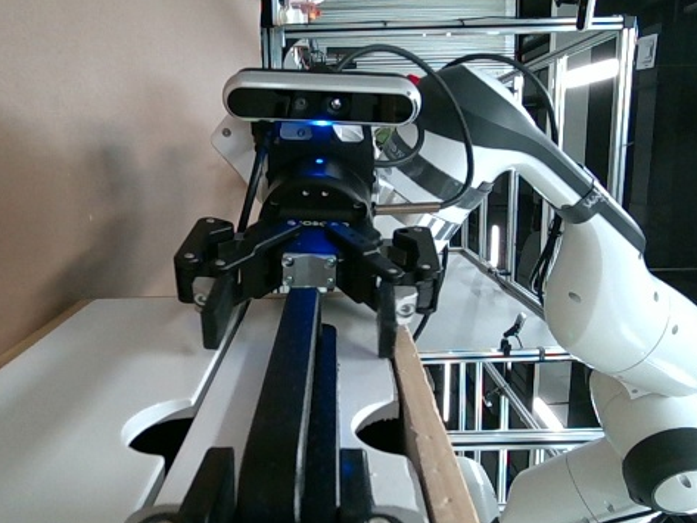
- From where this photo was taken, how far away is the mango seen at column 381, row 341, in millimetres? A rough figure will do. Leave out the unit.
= Not in view
- Estimate how far the spot at column 230, row 255 lies from the spot at column 635, row 290 in the physical scene. (Unit: millimetres) A rough figure will do. Leave out the unit.
= 379
- Please identify which of the spot at column 64, row 44 and the spot at column 161, row 251 is nearest the camera.
= spot at column 64, row 44
- Guess how far the curved notch seen at column 171, row 429 is from the lens. (Unit: millimetres) A rough figure will do. Leave out the unit.
= 216
